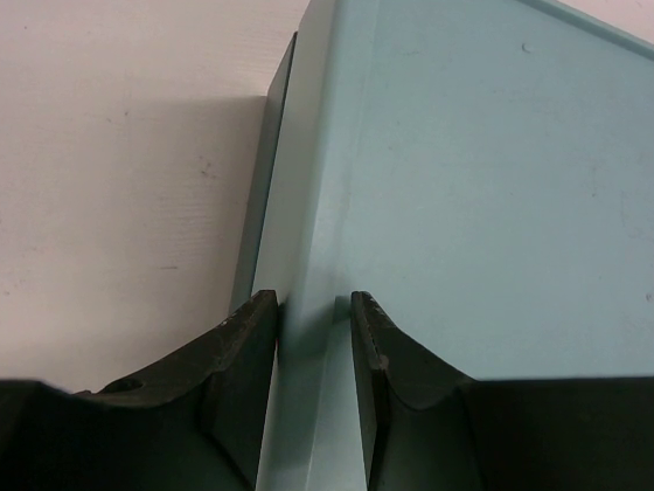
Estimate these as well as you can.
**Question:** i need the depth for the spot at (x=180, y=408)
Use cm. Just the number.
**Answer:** 6.2

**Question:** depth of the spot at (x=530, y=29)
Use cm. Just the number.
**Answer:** 19.3

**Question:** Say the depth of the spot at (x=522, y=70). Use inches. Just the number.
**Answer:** 7.4

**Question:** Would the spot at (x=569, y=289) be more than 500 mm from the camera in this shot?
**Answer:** No

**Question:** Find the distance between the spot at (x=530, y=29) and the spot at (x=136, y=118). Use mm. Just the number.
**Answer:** 236

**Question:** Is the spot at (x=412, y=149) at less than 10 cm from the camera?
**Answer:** No

